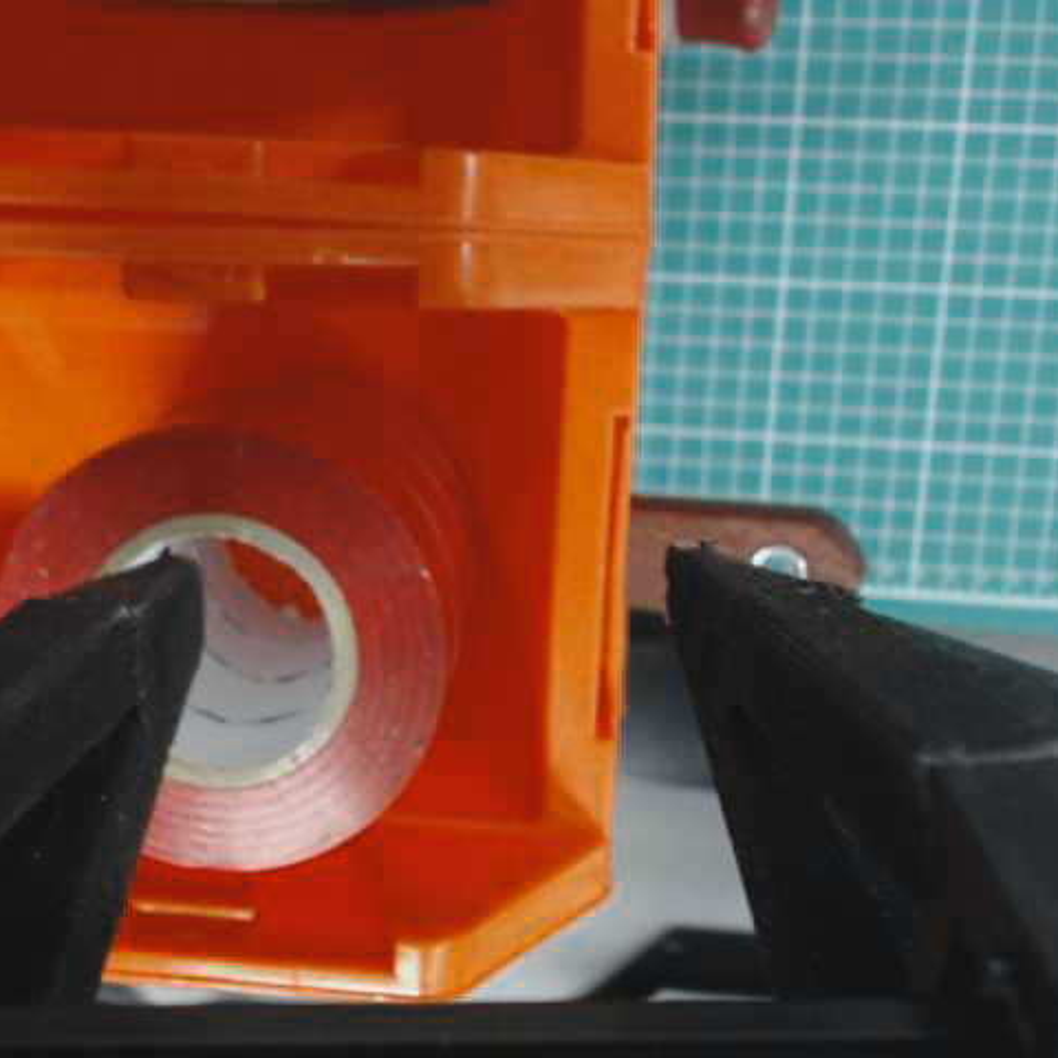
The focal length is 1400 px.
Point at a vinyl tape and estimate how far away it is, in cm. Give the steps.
Pixel: (305, 732)
Edge pixels: (124, 443), (364, 828)
Span in pixels = √((364 - 124)² + (828 - 443)²) = 454 px
Physical span ≈ 6.0 cm
Depth = focal length · physical span / span in pixels = 1400 · 6.0 / 454 = 18.5 cm
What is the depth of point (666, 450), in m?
0.469
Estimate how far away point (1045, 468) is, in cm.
45.6
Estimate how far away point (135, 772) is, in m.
0.143
